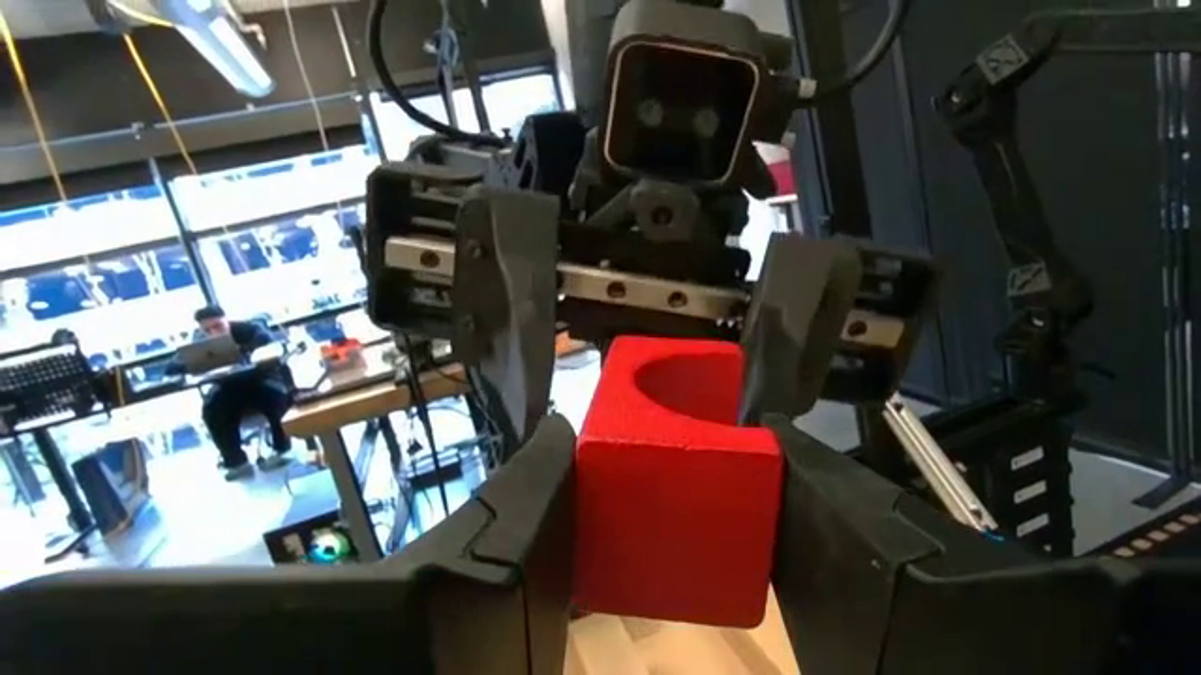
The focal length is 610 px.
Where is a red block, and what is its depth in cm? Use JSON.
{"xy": [678, 469], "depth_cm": 8.7}
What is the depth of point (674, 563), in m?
0.090
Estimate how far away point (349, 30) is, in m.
3.844
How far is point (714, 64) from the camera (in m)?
0.183
